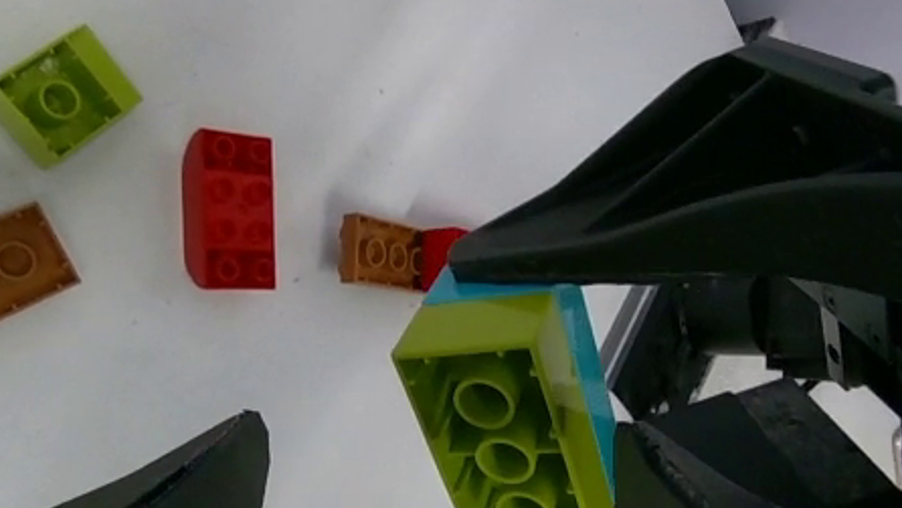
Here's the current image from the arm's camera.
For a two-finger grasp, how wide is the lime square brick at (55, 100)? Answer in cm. 4.4 cm
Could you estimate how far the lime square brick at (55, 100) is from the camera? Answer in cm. 27.4 cm
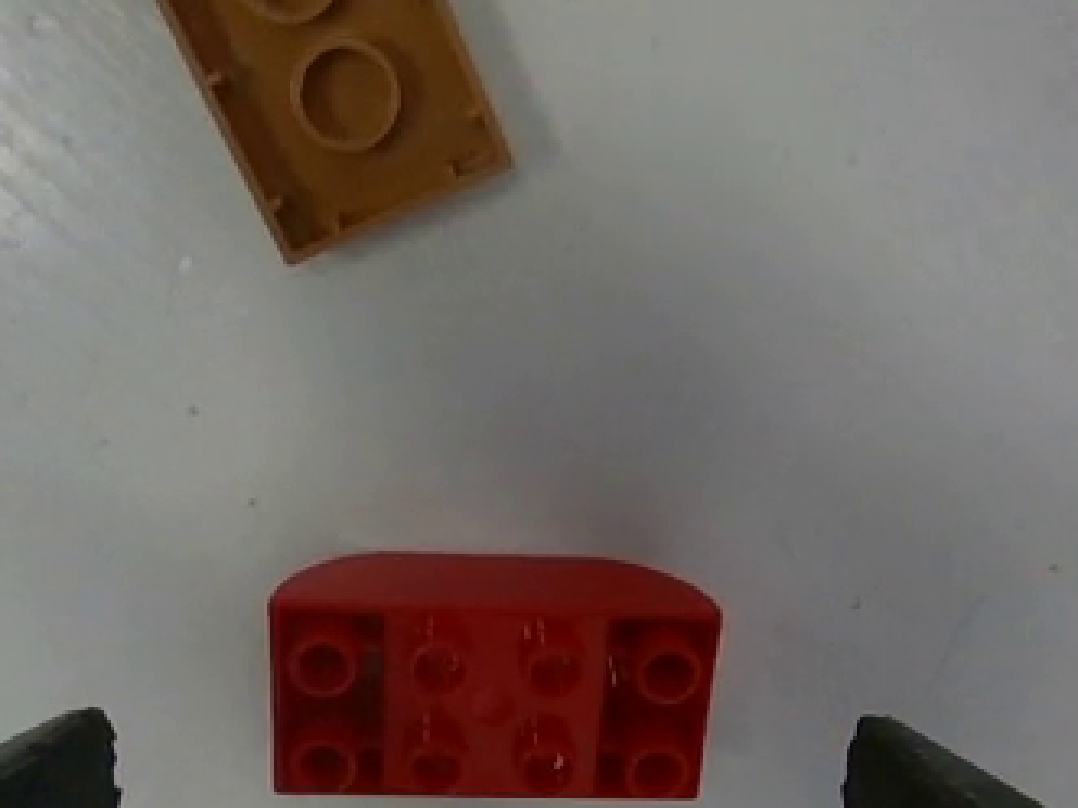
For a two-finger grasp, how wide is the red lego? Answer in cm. 3.5 cm
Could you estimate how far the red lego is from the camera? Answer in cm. 18.2 cm
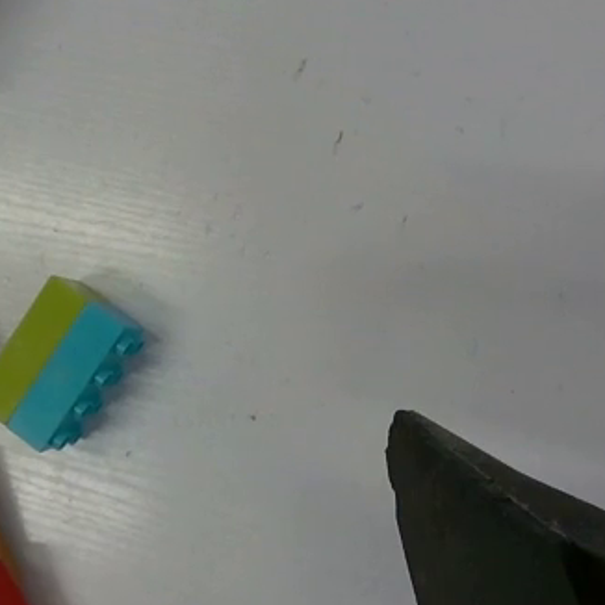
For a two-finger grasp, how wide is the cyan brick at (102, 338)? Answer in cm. 2.9 cm
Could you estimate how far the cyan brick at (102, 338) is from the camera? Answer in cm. 29.8 cm
